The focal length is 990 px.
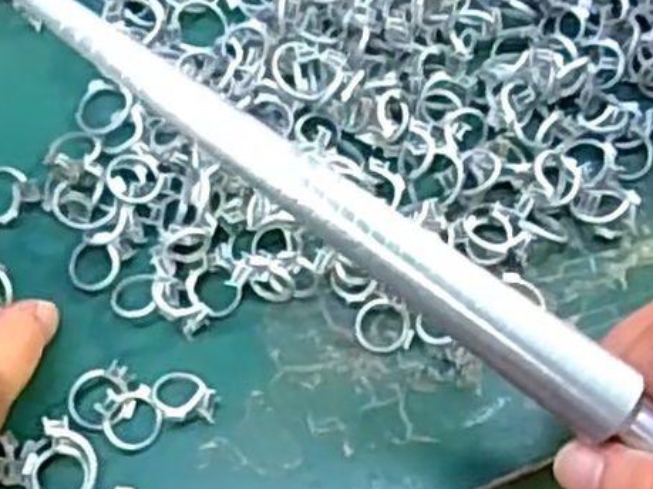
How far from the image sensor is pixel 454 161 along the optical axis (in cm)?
34.2

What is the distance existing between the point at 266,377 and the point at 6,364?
0.266 feet

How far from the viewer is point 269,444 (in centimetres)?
31.2

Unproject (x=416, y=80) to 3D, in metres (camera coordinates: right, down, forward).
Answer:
(0.033, -0.060, 0.361)

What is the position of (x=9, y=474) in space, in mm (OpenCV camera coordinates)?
(-95, 69, 303)

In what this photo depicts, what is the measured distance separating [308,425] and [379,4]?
162mm

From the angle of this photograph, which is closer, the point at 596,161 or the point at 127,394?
the point at 127,394

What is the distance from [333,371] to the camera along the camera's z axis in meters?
0.323

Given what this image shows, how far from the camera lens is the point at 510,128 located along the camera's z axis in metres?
0.353

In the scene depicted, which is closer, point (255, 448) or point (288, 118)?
point (255, 448)

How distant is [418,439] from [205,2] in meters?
0.185

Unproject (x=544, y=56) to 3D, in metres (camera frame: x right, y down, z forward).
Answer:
(0.079, -0.068, 0.355)

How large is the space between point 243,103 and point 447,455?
142 mm

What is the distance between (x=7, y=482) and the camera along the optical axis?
0.994ft

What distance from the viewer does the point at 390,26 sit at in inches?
14.58

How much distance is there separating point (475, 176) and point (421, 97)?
4.0 centimetres

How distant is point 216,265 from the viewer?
33.4 cm

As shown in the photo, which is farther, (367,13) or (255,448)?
(367,13)

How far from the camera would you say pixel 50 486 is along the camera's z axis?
306 millimetres

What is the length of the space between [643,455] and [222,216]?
6.22 inches

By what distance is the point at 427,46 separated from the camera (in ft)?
1.206
